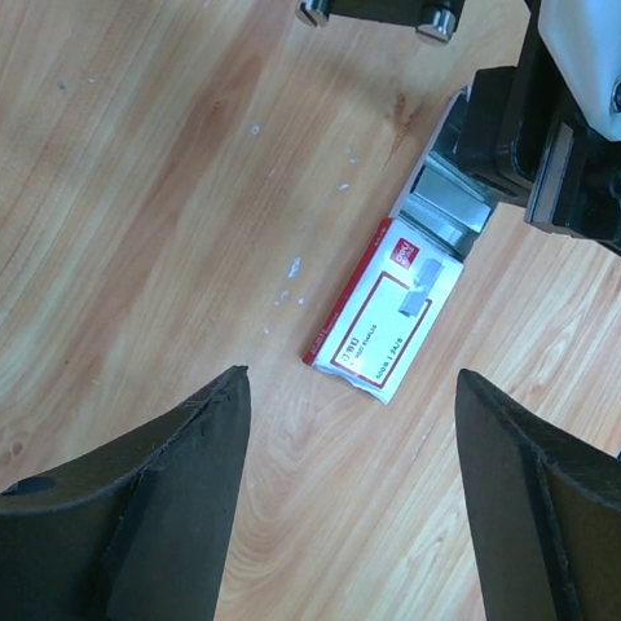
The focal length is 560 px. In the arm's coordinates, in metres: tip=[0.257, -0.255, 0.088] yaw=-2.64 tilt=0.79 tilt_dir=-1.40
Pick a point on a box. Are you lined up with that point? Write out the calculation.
Box: pixel (387, 318)
Going straight down, the gripper lands at: (288, 329)
Offset right in the picture: about 0.039 m
Offset up in the picture: about 0.004 m
Picture right, in the arm's axes = (cos(yaw), sin(yaw)) = (cos(-2.64), sin(-2.64)) = (-0.877, -0.481)
Picture up, in the arm's axes = (-sin(yaw), cos(yaw)) = (0.481, -0.877)
Move = offset right * picture right + offset up * picture up = 0.039 * (-0.877, -0.481) + 0.004 * (0.481, -0.877) = (-0.032, -0.022) m
Goal = tip + move = (0.257, -0.255) + (-0.032, -0.022) = (0.225, -0.277) m
Length of the move = sqrt((-0.032)^2 + (-0.022)^2) = 0.039 m
Lined up (within 0.02 m)? 0.039 >= 0.02, so no
